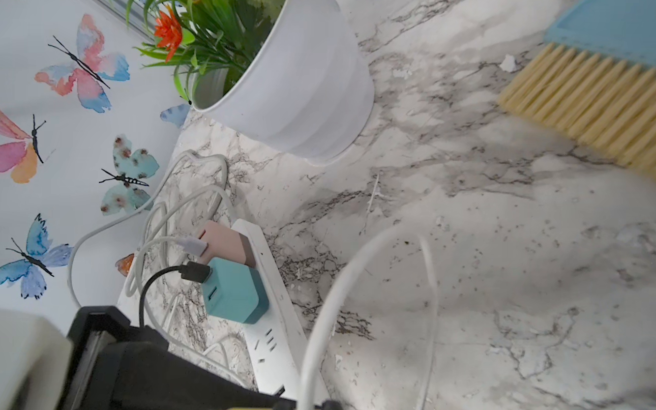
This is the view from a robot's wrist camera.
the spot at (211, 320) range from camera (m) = 0.350
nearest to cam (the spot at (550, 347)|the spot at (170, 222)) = spot at (550, 347)
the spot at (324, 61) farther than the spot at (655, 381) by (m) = 0.103
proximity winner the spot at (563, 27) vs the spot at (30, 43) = spot at (563, 27)
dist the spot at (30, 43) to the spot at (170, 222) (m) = 0.365
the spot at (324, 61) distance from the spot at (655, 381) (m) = 0.228
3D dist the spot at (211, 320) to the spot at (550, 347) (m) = 0.307
